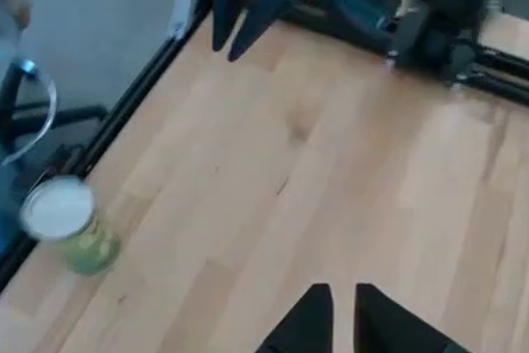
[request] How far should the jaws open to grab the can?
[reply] 5.7 cm
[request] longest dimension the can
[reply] 11.1 cm
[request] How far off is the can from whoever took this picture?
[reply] 44.3 cm
